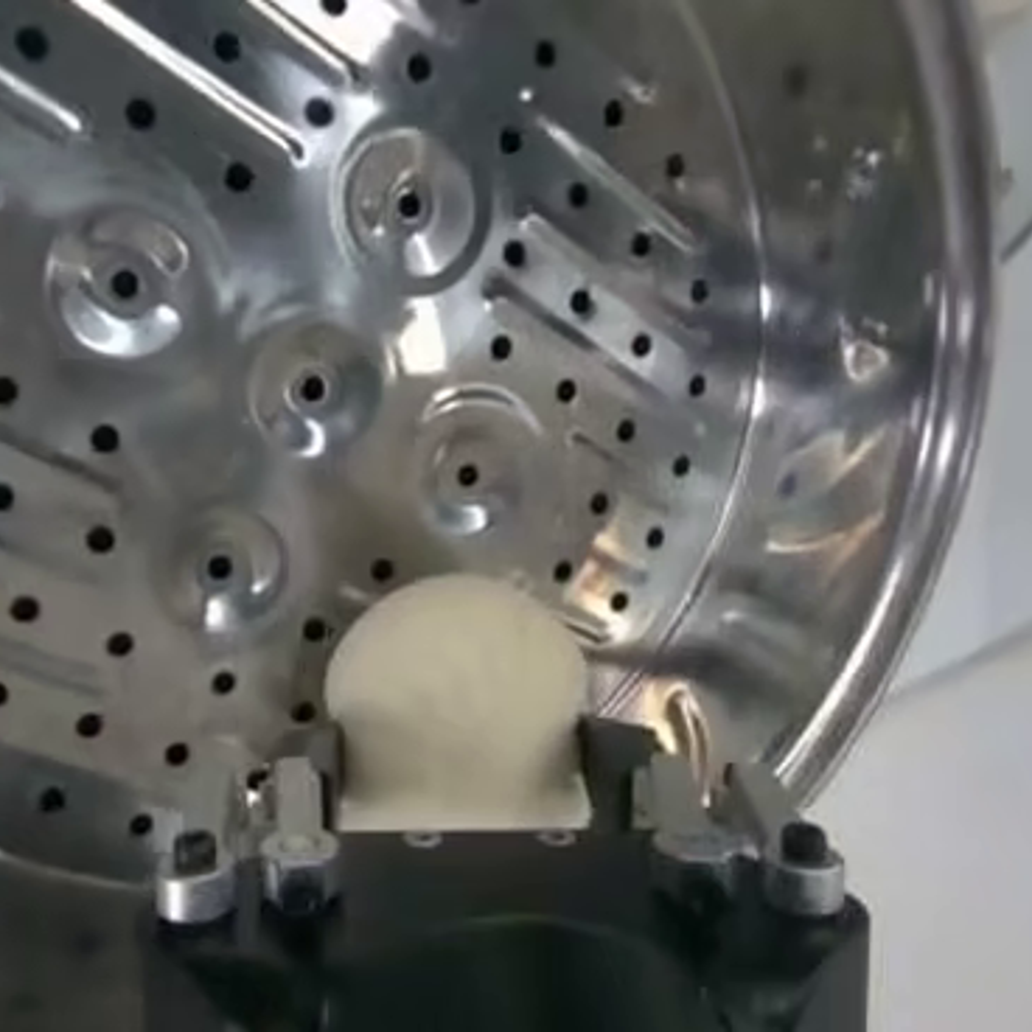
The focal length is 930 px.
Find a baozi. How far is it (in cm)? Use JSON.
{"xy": [452, 708], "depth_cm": 23.4}
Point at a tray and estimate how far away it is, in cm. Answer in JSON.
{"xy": [85, 365], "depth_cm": 21.3}
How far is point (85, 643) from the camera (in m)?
0.23
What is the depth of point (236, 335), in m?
0.23
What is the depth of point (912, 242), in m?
0.23
